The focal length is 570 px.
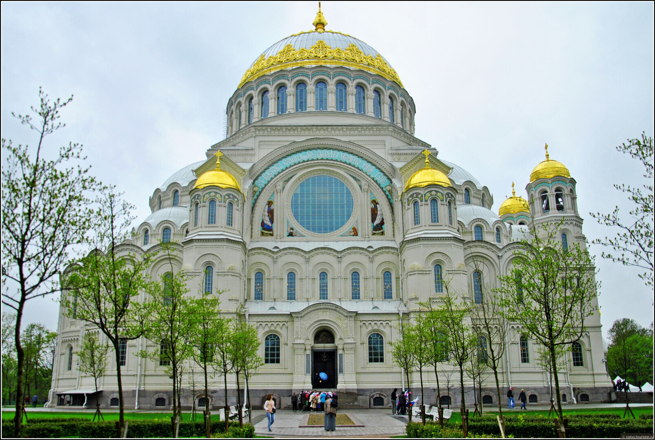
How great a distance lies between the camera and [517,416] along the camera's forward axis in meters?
19.5

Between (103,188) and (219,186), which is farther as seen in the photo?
(219,186)

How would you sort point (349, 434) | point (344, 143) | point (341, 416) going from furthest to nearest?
point (344, 143) → point (341, 416) → point (349, 434)

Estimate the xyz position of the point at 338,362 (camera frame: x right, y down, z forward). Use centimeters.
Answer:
(66, 826, 3319)

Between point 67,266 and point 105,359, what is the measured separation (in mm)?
19720

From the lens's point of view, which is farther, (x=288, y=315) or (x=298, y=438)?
(x=288, y=315)

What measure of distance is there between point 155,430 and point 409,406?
9.10 meters

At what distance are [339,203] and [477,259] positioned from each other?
996 cm

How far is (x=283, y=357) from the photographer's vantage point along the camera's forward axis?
33688mm

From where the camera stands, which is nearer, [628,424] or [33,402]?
[628,424]

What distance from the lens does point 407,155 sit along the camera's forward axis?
40.6 metres

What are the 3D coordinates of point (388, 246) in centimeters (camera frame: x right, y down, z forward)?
(397, 171, 3716)

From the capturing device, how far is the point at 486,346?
116 ft

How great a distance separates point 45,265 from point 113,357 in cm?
2650

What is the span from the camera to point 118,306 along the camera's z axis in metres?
16.2

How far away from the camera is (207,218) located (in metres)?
35.7

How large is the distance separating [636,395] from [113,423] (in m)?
35.1

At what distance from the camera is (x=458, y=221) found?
40.7 meters

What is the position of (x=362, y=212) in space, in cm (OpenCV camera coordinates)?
(239, -54, 3862)

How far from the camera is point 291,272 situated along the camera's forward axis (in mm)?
36875

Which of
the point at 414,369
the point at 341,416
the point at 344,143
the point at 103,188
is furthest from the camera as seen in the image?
the point at 344,143

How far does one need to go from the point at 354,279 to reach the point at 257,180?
9612mm

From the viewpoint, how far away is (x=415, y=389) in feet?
106
